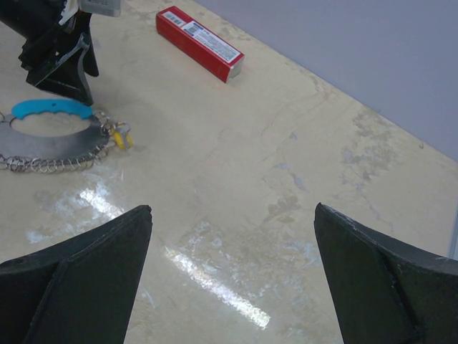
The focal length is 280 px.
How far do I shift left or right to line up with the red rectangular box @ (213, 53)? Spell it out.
four centimetres left
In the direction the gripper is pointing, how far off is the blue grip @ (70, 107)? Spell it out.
thirty centimetres
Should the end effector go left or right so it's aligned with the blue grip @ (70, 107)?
left
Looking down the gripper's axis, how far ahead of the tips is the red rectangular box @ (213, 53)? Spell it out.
forty-three centimetres
